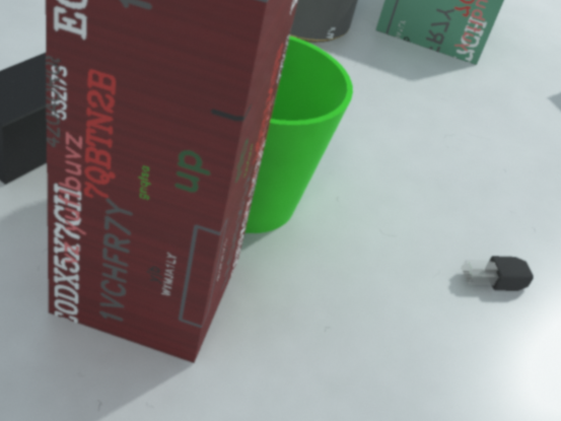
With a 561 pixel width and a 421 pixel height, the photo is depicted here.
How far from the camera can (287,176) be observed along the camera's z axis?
1.206 ft

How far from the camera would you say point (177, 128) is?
0.253 meters

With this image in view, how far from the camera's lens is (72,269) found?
0.314 metres

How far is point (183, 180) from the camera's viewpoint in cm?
26.7

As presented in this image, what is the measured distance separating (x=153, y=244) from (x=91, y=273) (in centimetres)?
3.8

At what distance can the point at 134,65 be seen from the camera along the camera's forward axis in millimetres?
241

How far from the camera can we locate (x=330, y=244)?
406 millimetres

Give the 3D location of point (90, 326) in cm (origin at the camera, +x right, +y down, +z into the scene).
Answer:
(-8.4, 5.1, 33.6)

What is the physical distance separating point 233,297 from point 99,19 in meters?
0.171

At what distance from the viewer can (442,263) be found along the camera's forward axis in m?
0.412

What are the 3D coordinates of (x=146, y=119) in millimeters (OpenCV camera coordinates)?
(-45, -31, 254)

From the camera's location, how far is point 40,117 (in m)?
0.383
